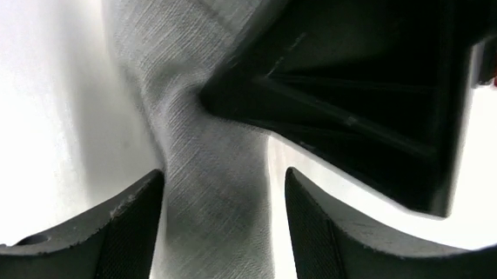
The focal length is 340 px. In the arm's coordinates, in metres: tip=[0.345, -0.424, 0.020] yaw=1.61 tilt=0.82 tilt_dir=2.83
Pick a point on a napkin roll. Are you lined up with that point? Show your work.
Napkin roll: pixel (211, 182)
Going straight down, the gripper lands at: (219, 173)
Gap right in the image ≈ -0.008 m
Gap up in the image ≈ 0.000 m
Image right, in the arm's axes = (cos(yaw), sin(yaw)) = (cos(1.61), sin(1.61)) = (-0.039, 0.999)
Image up, in the arm's axes = (-sin(yaw), cos(yaw)) = (-0.999, -0.039)
Move = gap right × image right + gap up × image up = -0.008 × (-0.039, 0.999) + 0.000 × (-0.999, -0.039) = (0.000, -0.008) m
New position = tip + move = (0.345, -0.424) + (0.000, -0.008) = (0.345, -0.432) m
Length of the move = √(0.000² + (-0.008)²) = 0.008 m
Lined up (within 0.02 m)? 0.008 < 0.02, so yes
